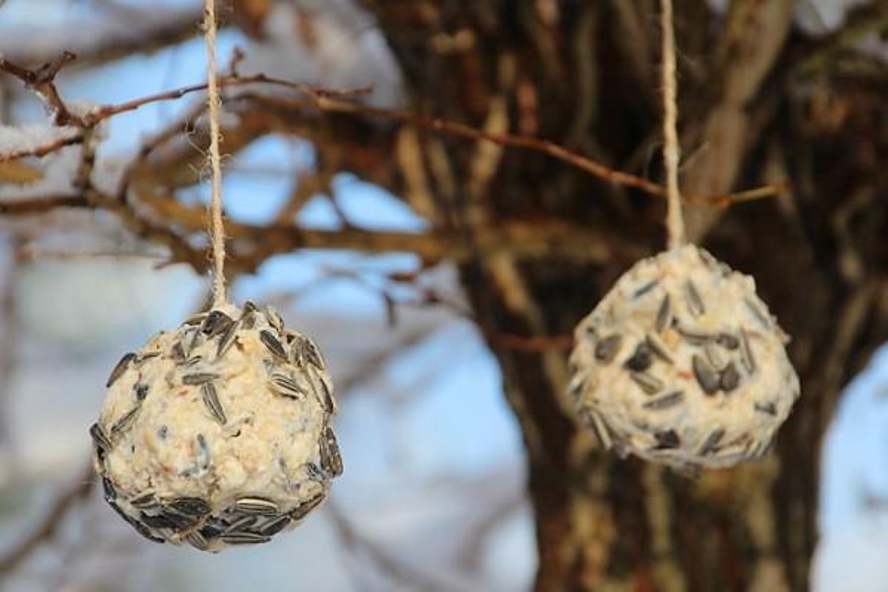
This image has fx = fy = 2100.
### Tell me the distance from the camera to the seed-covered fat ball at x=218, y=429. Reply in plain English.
Somewhere near 57.7 centimetres.

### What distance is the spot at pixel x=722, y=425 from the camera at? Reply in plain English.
64.7 centimetres.

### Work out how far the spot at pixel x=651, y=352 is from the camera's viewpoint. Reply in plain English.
It's about 65.5 centimetres away.

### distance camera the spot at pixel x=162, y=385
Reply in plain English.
Depth: 59.1 centimetres.

